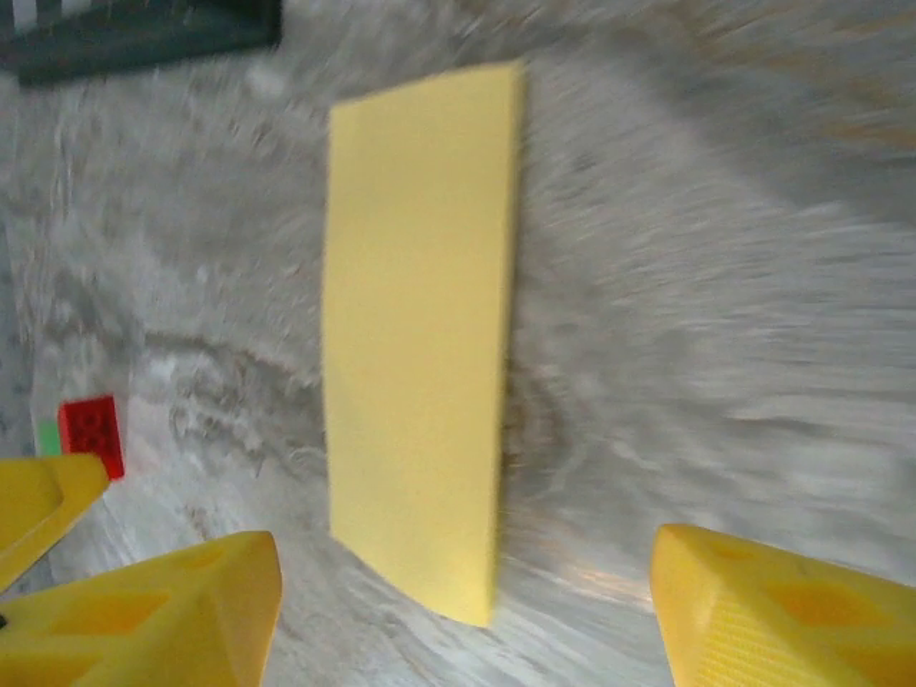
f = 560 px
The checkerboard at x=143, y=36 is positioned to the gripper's left.
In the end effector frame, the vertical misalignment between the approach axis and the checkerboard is 3.6 inches up.
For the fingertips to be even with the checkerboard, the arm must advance 8.9 inches.
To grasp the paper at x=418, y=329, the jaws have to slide left.
